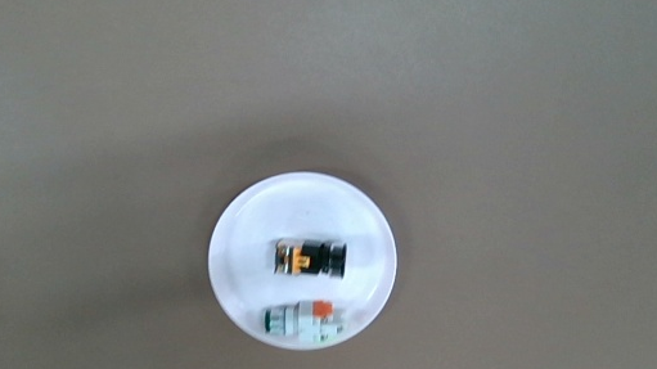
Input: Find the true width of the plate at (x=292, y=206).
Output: That'd be about 18.7 centimetres.
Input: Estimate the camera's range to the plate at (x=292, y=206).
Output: About 48.7 centimetres from the camera.
